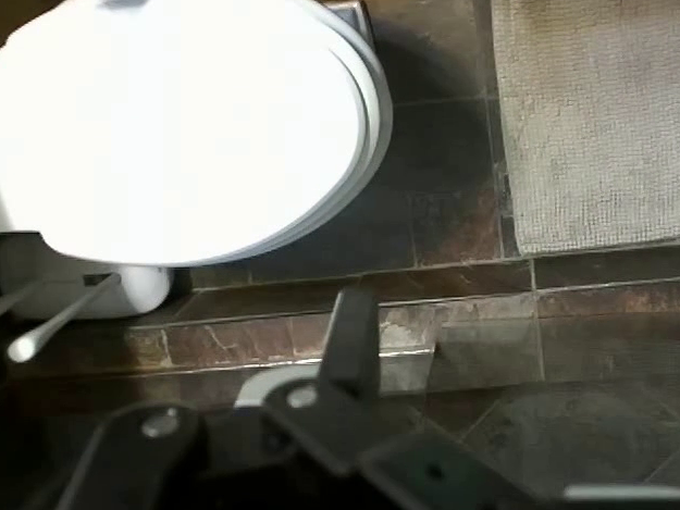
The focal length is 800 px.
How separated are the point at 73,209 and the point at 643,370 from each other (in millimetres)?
862

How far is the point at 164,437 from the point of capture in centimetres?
11.0

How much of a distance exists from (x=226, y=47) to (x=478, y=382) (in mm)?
660

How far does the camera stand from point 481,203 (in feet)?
4.404

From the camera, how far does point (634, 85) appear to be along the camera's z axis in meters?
1.215

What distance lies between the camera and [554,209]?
1317mm

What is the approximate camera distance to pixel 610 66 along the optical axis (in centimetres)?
121.2

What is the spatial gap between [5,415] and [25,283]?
0.215 metres

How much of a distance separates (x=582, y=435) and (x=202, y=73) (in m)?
0.885

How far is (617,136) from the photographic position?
124.9cm

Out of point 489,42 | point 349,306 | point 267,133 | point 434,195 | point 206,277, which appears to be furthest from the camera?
point 206,277

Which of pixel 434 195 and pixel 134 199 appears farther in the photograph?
pixel 434 195

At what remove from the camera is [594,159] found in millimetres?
1271

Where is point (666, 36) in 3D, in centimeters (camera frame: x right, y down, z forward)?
(50.7, -34.1, 117.8)

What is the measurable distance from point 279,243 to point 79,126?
27.8 cm

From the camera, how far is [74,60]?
0.993 meters

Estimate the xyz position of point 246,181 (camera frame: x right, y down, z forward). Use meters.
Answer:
(-0.112, -0.091, 0.998)

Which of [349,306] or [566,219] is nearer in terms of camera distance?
[349,306]

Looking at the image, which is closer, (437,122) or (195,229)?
(195,229)

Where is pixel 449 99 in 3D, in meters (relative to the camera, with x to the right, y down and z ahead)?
(0.180, -0.256, 1.289)

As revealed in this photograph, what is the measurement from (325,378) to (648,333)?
117.8cm

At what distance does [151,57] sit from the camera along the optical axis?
971 mm

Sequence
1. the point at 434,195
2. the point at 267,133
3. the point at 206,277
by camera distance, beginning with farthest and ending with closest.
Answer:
the point at 206,277, the point at 434,195, the point at 267,133
